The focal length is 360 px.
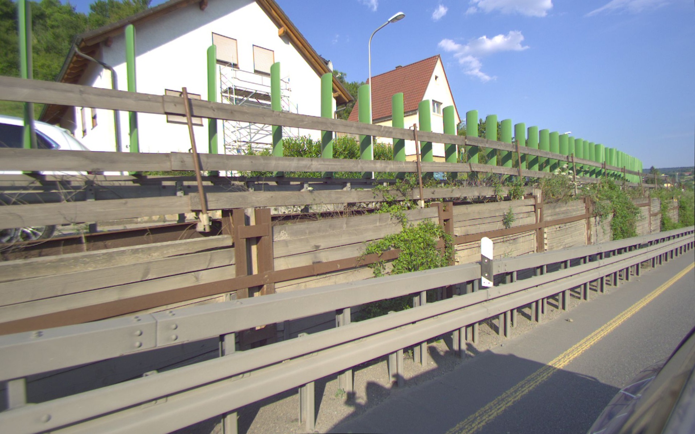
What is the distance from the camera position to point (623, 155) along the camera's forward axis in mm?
13851

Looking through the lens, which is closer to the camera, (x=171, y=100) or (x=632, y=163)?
(x=171, y=100)

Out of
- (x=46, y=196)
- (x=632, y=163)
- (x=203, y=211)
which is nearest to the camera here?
(x=46, y=196)

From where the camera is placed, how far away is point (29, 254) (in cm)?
248

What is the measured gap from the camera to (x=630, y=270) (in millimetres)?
8372

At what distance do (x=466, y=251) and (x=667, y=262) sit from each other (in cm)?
958

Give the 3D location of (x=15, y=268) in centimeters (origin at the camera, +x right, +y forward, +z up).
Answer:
(-201, 221, -33)

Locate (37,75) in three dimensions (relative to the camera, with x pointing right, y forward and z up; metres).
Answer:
(-2.20, 2.58, 0.95)

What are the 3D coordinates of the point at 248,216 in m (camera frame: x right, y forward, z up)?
(-0.84, 3.20, -0.03)

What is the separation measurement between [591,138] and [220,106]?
37.4 ft

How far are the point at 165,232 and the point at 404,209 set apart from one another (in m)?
2.78

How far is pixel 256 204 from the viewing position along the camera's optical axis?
346 cm

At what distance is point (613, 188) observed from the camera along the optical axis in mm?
10871

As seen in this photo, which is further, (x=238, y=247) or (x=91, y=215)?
(x=238, y=247)

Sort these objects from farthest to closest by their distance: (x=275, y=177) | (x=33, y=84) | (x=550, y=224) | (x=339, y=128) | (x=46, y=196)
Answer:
(x=550, y=224)
(x=339, y=128)
(x=275, y=177)
(x=46, y=196)
(x=33, y=84)

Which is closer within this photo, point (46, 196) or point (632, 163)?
point (46, 196)

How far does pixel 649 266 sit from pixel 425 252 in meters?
9.32

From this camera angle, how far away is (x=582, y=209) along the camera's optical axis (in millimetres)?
8535

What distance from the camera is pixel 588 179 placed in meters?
9.46

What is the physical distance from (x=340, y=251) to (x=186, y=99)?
2.02m

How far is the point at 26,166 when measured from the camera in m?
2.37

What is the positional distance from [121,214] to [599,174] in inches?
533

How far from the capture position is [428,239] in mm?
4572
